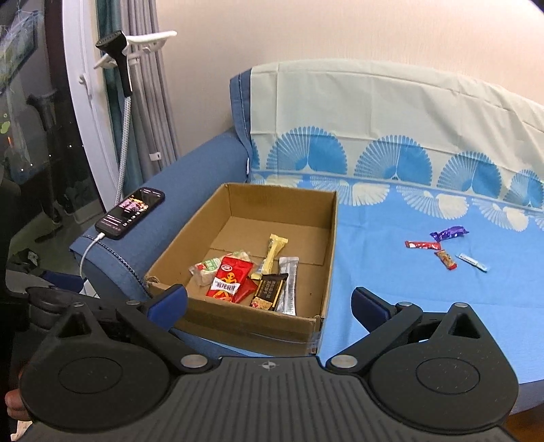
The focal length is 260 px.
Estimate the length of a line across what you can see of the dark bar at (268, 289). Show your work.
Physical size ≈ 4.3 cm
Edges: (258, 286), (280, 294)
Size in the image = sqrt((280 - 258)^2 + (294 - 286)^2) = 23 px
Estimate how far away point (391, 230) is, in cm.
62.8
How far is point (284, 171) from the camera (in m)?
0.866
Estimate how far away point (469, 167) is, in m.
0.654
